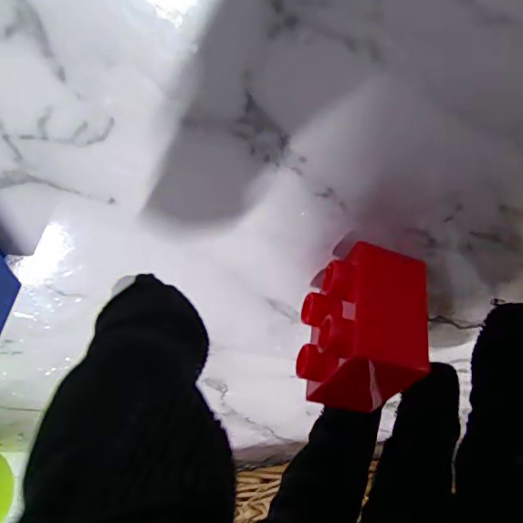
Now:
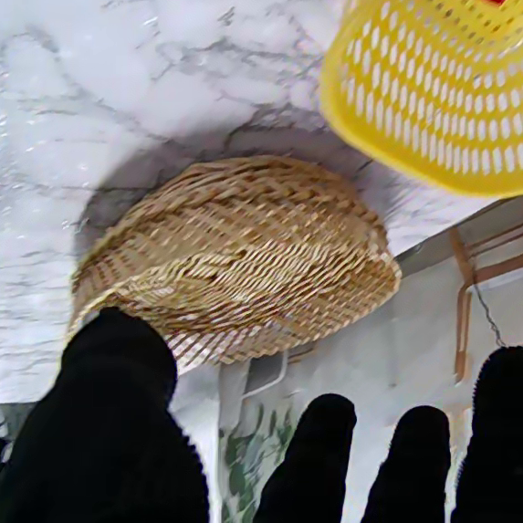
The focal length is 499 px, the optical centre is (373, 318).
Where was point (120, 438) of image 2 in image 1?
on the gripper
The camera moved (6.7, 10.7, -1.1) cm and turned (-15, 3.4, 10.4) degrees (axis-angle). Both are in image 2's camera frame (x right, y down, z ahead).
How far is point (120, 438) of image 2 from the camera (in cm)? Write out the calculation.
In image 1: it moves with the camera, so can't triangulate
Estimated depth ≈ 6.4 cm
